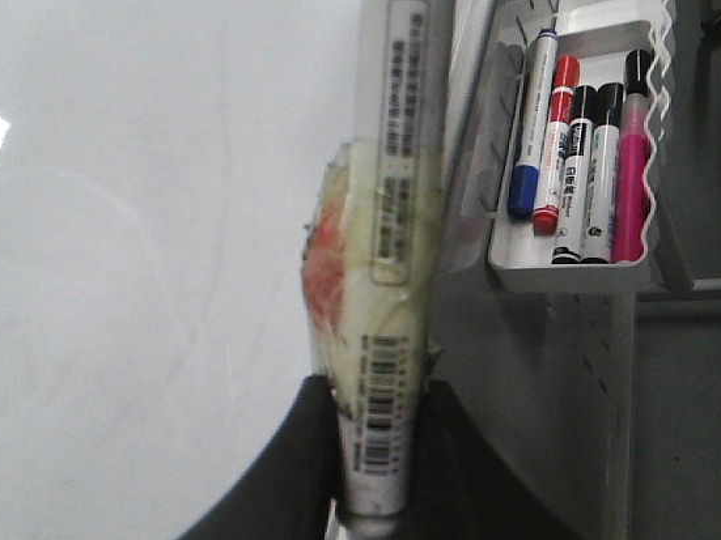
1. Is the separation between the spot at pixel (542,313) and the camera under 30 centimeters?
no
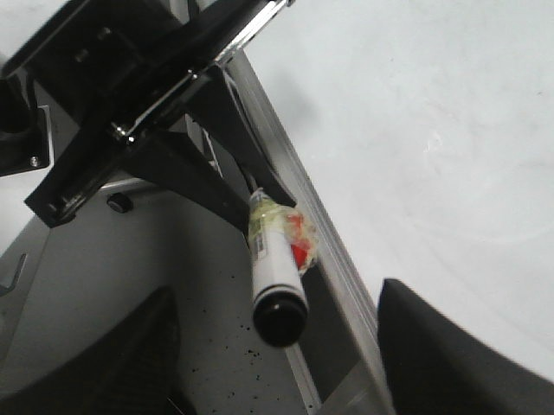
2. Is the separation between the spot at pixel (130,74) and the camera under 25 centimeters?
yes
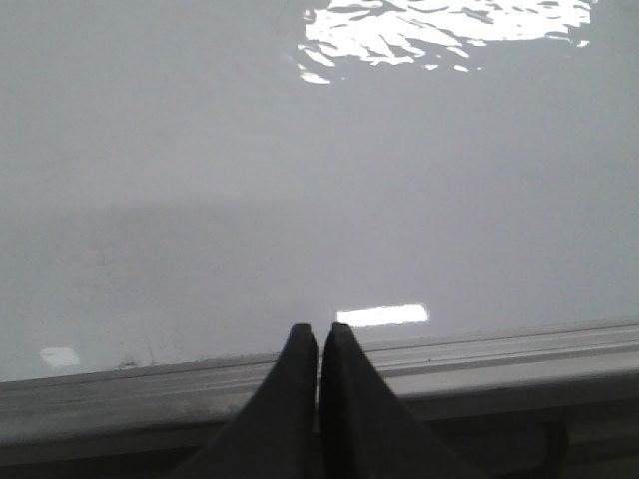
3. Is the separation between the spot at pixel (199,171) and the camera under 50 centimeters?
yes
